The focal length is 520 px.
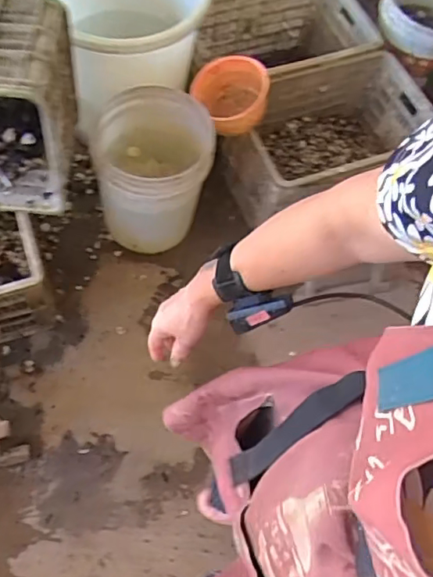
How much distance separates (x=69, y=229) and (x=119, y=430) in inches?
25.94

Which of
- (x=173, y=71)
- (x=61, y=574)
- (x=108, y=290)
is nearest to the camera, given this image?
(x=61, y=574)

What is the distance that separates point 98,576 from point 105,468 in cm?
24.9

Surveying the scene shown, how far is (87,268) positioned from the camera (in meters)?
1.544

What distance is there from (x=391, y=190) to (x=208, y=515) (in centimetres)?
108.6

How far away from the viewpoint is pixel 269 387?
0.566 metres

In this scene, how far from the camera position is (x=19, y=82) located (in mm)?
929

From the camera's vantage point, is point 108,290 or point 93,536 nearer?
point 93,536

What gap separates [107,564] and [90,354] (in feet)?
1.738

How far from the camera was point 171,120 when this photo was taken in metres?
1.437

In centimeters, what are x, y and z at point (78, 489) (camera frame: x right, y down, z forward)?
(-35.5, 51.2, 127.7)

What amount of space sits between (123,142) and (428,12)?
1.017 metres

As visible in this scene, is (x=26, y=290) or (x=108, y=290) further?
(x=108, y=290)

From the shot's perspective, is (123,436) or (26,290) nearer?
(26,290)

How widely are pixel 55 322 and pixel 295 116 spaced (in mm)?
961

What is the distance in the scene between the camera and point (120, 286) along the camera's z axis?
1.541 meters

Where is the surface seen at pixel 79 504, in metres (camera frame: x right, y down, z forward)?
(-0.349, 0.545, 1.261)

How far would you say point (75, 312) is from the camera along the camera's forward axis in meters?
1.481

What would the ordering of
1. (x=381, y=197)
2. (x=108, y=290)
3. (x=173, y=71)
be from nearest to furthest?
(x=381, y=197) < (x=173, y=71) < (x=108, y=290)

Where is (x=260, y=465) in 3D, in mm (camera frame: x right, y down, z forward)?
(41, 176, 522)

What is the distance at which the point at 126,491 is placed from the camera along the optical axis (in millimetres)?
1277

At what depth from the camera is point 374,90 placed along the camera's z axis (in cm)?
165.9

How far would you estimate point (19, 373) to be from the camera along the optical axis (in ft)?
4.526
